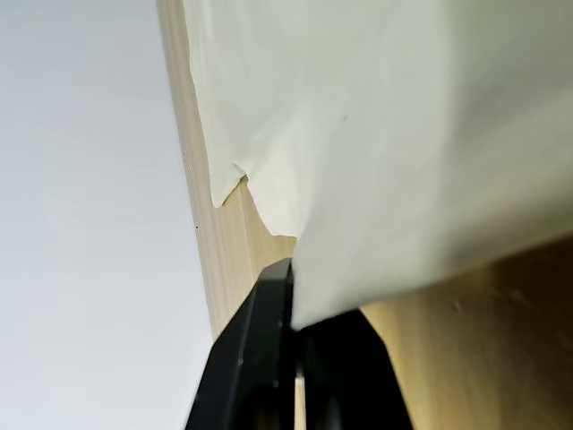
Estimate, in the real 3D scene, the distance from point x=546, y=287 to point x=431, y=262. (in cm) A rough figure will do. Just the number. 3
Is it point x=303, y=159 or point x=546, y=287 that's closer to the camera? point x=546, y=287
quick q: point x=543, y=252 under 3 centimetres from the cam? No
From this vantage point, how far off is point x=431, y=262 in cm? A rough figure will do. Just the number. 9
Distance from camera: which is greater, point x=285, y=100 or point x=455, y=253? point x=285, y=100
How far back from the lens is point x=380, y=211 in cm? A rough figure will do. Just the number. 10
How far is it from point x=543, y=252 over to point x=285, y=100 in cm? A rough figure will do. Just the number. 13
